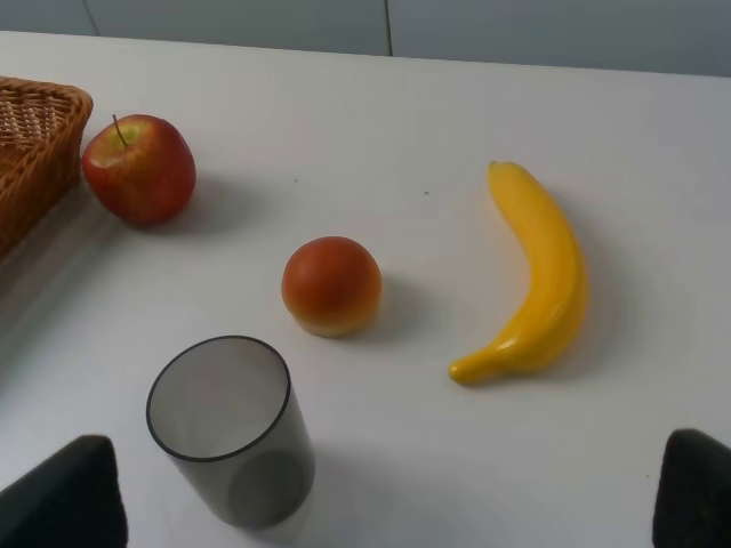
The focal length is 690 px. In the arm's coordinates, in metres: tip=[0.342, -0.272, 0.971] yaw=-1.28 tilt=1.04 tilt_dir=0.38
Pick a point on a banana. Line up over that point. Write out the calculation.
Banana: at (544, 325)
Where the gripper would land: below the image
Error right in the image: about 0.069 m
Error up in the image: about 0.180 m
Image right, in the arm's axes = (cos(yaw), sin(yaw)) = (cos(-1.28), sin(-1.28)) = (0.287, -0.958)
Image up, in the arm's axes = (-sin(yaw), cos(yaw)) = (0.958, 0.287)
Move = error right * image right + error up * image up = 0.069 * (0.287, -0.958) + 0.180 * (0.958, 0.287) = (0.192, -0.014) m
New position = tip + move = (0.342, -0.272) + (0.192, -0.014) = (0.534, -0.286) m
Distance to move = sqrt(0.192^2 + (-0.014)^2) = 0.193 m
Lined up to begin with (within 0.02 m)? 0.193 >= 0.02, so no
